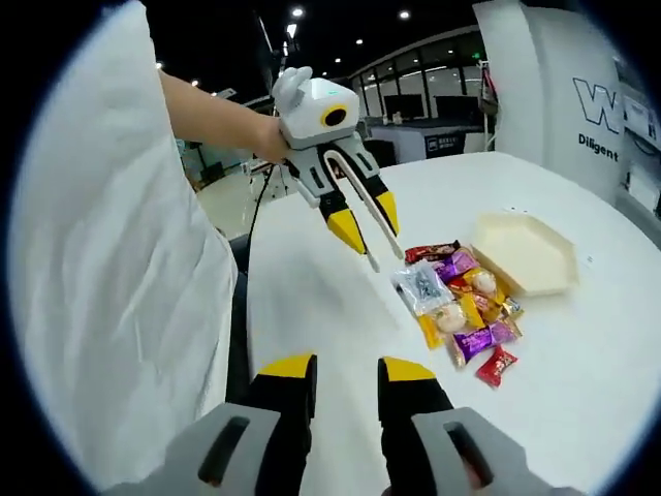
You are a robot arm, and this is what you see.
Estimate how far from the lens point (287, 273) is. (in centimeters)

Close to 36.9 cm.

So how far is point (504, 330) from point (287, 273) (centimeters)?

Just about 33.7 cm.

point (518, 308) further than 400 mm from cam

no

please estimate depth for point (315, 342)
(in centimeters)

25.1 cm.

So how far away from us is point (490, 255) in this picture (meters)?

About 0.295 m.

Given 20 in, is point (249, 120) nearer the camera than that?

yes

